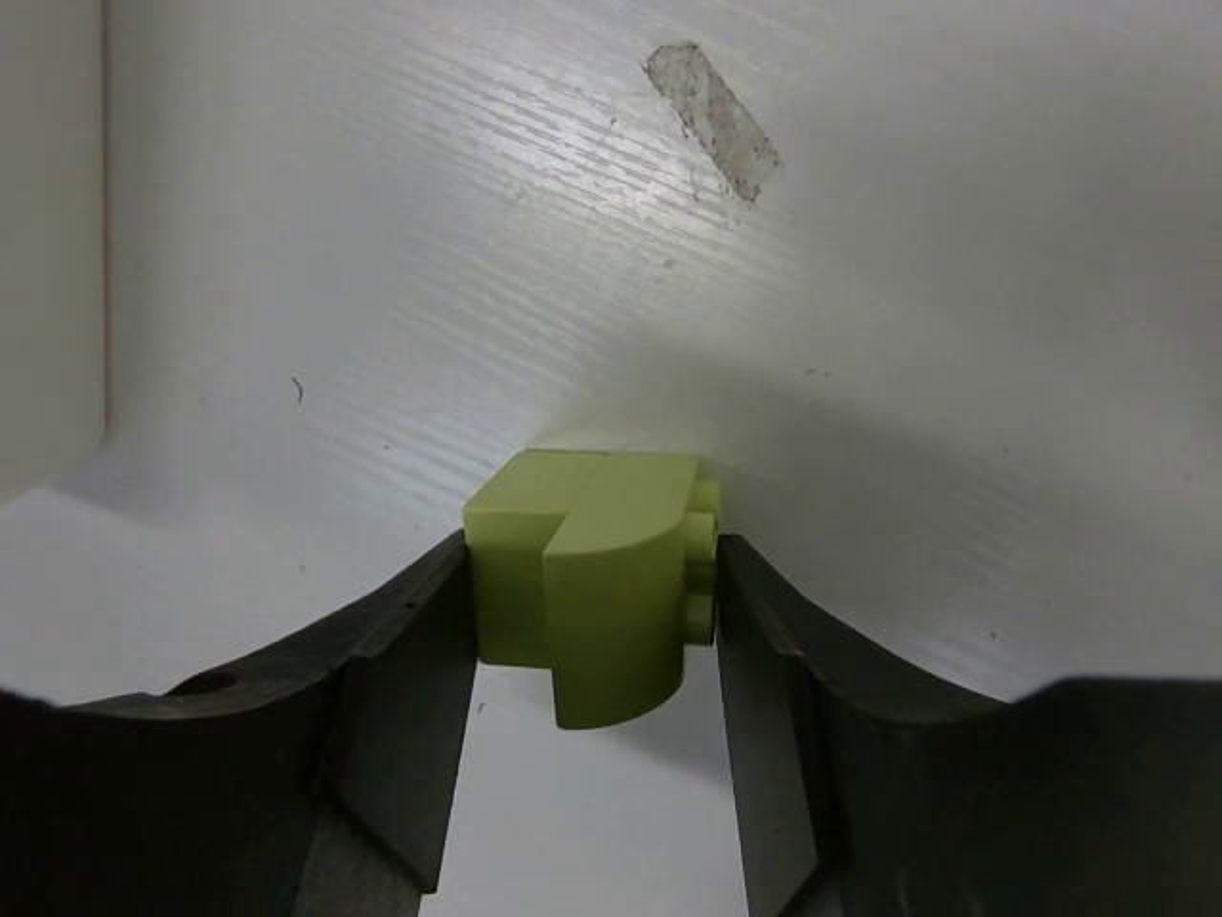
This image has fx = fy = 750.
Q1. Ignore everything else; how wide is the rounded lime green lego?
A1. 0.04 meters

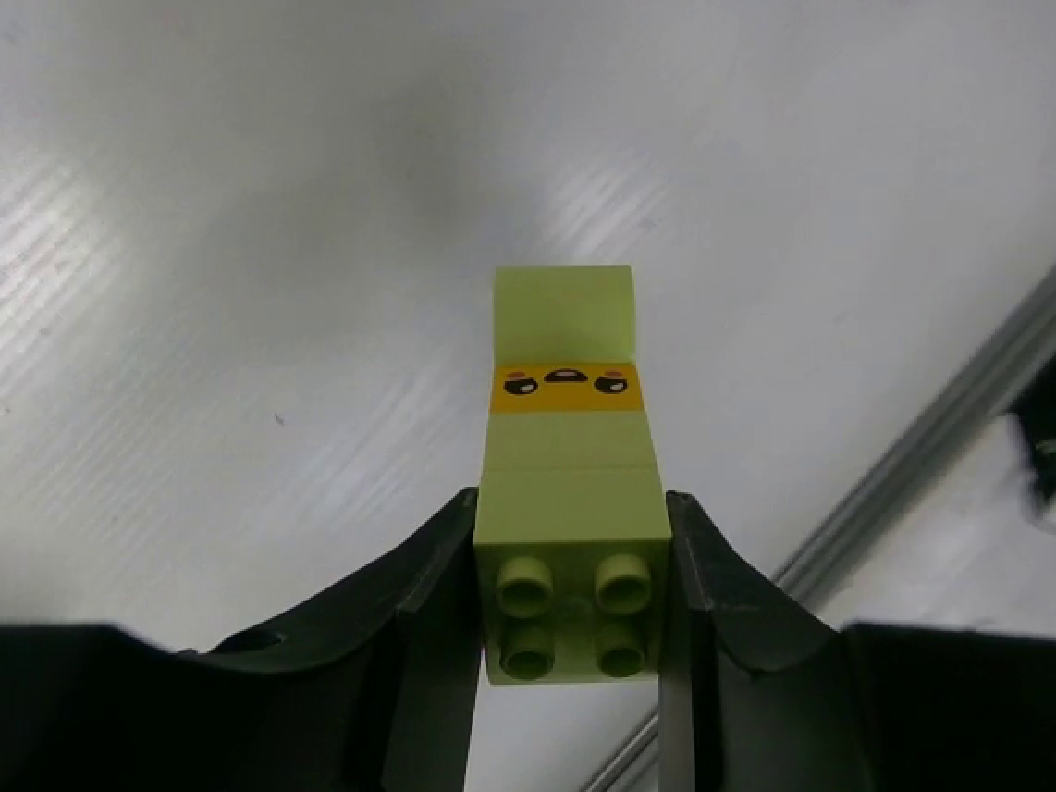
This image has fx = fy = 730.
Q2. Ignore everything else; how wide is the lime green lego located at (557, 313)?
A2. 0.02 meters

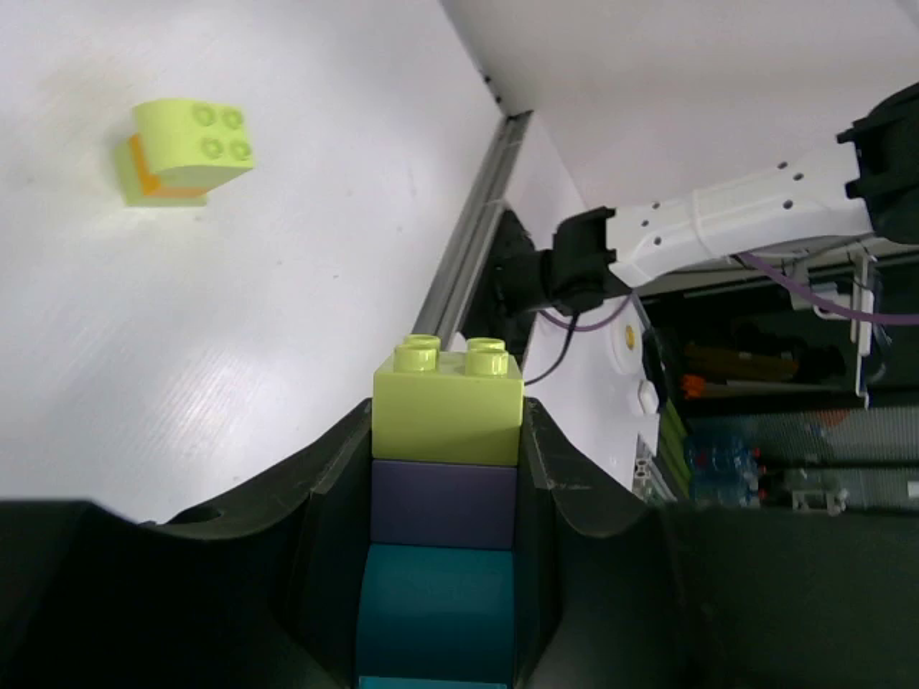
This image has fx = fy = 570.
Q3. Ignore everything else; how wide is the lime green brick located at (445, 405)?
A3. 0.03 meters

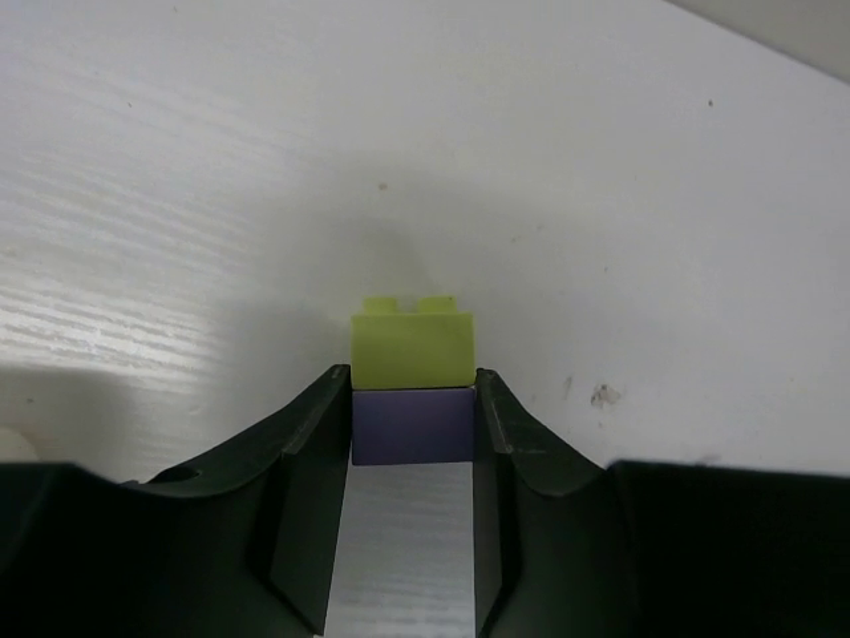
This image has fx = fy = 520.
Q4. Ignore everything else; how wide is the lime brick located at (423, 348)?
A4. 0.02 meters

